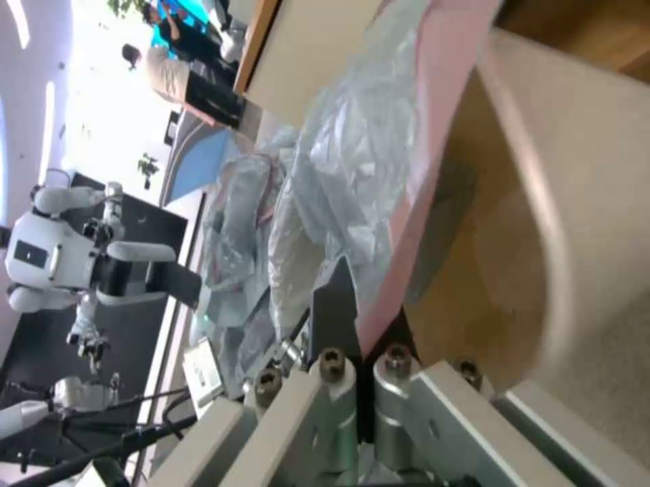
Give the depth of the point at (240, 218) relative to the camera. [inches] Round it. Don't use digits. thirty-six inches
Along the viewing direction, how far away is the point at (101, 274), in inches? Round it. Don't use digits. sixty-nine inches
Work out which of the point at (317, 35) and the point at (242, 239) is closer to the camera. the point at (317, 35)
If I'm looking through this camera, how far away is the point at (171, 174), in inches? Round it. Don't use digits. two hundred eleven inches
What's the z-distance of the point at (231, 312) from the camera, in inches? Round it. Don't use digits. thirty-eight inches
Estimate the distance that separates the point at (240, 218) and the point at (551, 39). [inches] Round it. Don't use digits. twenty-nine inches
